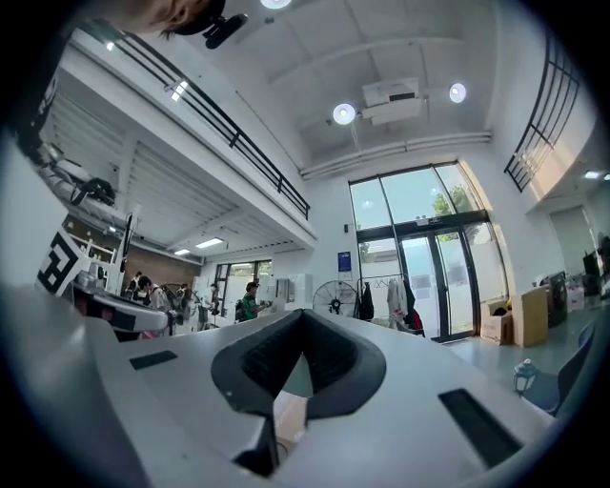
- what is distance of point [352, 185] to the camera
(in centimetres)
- It's roughly 413.3 cm from the lens.
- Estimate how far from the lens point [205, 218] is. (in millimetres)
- Around 2817 mm.
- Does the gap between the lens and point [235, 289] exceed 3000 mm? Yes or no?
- yes
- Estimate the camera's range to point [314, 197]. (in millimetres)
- 4359 mm.
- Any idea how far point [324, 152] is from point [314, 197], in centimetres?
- That's roughly 179.1 cm.
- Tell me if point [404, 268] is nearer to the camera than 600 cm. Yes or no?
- yes
